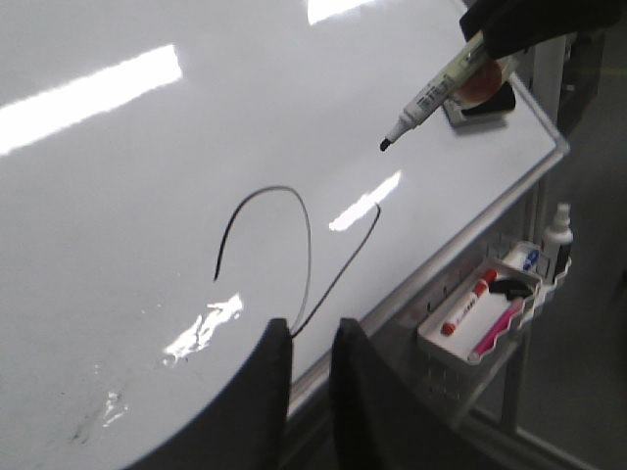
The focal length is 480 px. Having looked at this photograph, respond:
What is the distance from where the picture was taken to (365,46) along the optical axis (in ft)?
1.878

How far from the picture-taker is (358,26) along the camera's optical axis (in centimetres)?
57.8

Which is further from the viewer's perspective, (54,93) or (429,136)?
(429,136)

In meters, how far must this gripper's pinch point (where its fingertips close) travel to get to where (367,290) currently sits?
0.348

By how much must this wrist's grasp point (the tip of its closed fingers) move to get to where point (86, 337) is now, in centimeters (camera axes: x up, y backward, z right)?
(-4.9, -21.3, -15.3)

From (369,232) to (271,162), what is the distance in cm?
12.1

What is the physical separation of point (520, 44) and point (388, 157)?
278 millimetres

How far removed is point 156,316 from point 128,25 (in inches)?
9.91

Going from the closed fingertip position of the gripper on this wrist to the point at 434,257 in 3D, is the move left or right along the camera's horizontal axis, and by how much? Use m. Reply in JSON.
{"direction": "right", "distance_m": 0.130}

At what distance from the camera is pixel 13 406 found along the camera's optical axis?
298mm

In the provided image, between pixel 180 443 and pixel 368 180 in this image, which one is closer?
pixel 180 443

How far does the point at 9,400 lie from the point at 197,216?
17.5 cm

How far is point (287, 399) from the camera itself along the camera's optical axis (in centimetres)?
9.6

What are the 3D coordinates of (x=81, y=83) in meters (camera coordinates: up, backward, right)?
(0.104, -0.384, -0.183)

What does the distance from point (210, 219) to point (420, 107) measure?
20.7 cm

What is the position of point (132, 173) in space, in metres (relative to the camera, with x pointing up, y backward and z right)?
(0.033, -0.381, -0.142)

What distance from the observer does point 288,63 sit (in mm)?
503

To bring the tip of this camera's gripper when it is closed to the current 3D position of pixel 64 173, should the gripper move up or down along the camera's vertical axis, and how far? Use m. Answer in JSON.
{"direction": "up", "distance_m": 0.063}

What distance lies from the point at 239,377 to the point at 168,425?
292 millimetres

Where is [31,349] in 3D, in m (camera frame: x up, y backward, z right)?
(-0.086, -0.312, -0.181)

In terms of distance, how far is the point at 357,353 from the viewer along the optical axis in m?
0.094

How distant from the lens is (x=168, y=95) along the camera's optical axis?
16.50 inches

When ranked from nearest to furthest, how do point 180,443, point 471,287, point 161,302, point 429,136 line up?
point 180,443
point 161,302
point 429,136
point 471,287

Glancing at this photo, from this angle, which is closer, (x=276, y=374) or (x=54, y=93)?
(x=276, y=374)

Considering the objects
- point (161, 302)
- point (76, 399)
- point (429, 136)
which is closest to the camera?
point (76, 399)

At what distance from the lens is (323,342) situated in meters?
0.415

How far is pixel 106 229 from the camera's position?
35.7 centimetres
